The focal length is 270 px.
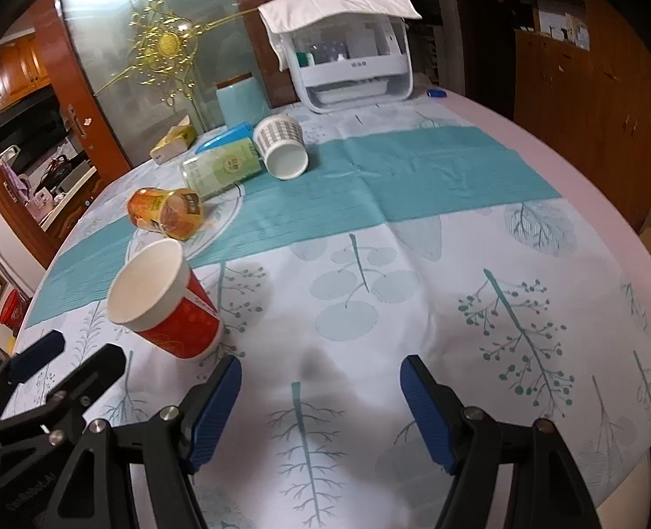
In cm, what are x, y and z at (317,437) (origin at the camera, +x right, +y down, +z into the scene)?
(-0.4, 10.2, 13.7)

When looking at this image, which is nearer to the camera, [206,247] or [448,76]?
[206,247]

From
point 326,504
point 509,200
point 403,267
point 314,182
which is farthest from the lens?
point 314,182

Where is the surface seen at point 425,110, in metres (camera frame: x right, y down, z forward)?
(0.203, -0.319, 0.464)

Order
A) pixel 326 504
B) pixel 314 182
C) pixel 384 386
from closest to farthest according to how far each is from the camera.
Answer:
1. pixel 326 504
2. pixel 384 386
3. pixel 314 182

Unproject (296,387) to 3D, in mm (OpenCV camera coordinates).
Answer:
(-19, 80, 162)

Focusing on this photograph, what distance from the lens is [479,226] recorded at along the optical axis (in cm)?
22.5

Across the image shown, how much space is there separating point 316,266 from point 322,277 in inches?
0.57

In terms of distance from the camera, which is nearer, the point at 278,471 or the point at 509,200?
the point at 278,471

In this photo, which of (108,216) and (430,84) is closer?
(108,216)

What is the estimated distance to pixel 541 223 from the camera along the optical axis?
21.3 centimetres

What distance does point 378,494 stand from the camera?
0.349ft

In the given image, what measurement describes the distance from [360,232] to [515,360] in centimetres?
17.0

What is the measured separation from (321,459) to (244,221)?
0.252 metres

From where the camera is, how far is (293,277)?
226mm

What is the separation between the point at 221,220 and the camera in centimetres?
31.3

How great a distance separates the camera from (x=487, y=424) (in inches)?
2.40

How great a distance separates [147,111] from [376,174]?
0.794m

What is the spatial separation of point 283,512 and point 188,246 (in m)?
0.289

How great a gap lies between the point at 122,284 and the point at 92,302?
0.708 ft

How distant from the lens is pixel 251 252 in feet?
0.853

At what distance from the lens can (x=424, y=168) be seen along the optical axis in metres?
0.304

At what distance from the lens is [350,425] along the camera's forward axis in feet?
0.454
